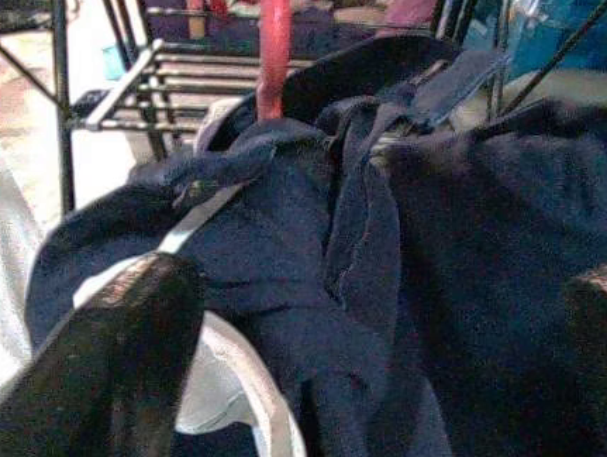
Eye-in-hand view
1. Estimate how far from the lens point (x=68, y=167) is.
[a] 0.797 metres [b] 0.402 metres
[a] 0.797 metres
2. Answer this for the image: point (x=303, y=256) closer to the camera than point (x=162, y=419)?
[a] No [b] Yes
[a] No
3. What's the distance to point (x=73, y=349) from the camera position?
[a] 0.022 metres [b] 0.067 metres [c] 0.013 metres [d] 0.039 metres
[b] 0.067 metres
